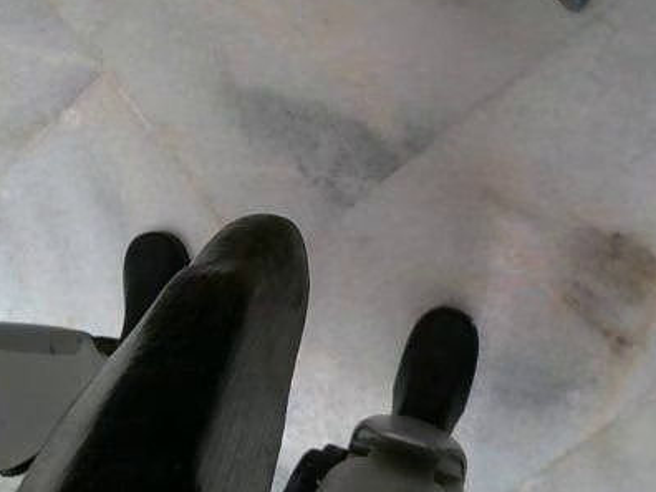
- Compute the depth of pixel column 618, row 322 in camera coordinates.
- 61.9 centimetres
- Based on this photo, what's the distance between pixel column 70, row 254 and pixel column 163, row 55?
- 22.7 centimetres
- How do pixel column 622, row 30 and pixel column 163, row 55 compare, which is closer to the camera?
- Pixel column 622, row 30
